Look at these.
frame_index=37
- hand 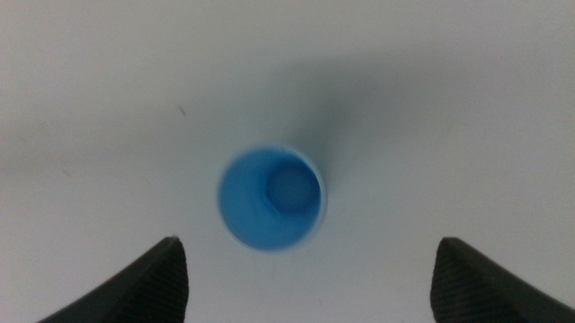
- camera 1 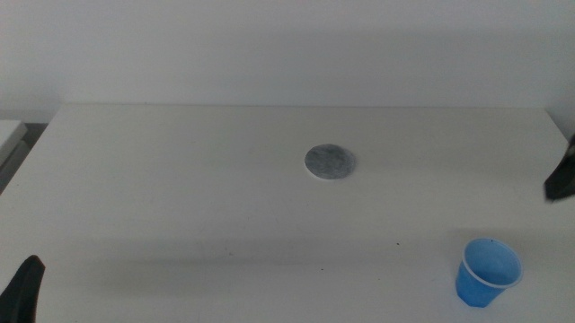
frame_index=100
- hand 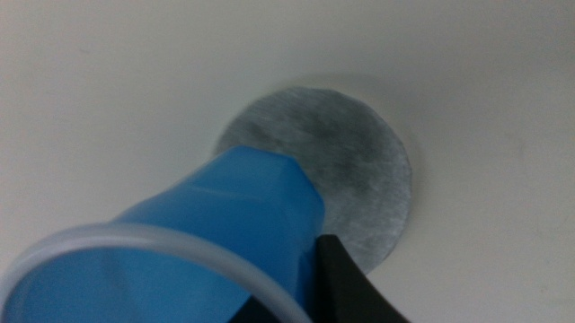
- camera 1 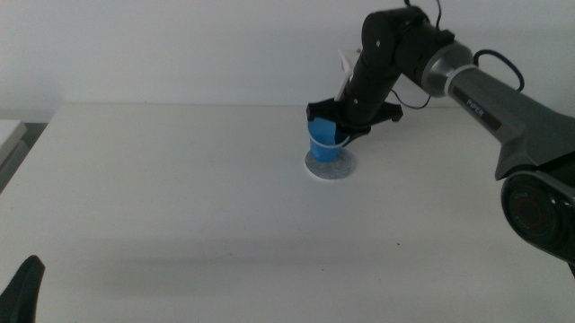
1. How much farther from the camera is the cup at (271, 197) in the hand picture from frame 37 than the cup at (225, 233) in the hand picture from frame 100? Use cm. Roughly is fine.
19 cm
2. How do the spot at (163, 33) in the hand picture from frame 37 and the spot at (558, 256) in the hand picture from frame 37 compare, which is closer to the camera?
the spot at (558, 256) in the hand picture from frame 37
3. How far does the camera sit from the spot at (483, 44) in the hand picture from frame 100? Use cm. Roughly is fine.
17 cm
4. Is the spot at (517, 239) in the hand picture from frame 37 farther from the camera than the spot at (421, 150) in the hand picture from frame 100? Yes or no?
yes
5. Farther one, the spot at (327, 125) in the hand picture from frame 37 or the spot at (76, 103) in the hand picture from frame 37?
the spot at (76, 103) in the hand picture from frame 37
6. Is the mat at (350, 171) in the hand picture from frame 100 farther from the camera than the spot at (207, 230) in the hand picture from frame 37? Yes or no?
no
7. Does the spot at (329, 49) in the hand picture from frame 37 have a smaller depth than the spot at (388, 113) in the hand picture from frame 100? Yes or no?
no
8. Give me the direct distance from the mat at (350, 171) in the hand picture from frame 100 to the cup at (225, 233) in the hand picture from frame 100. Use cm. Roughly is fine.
7 cm
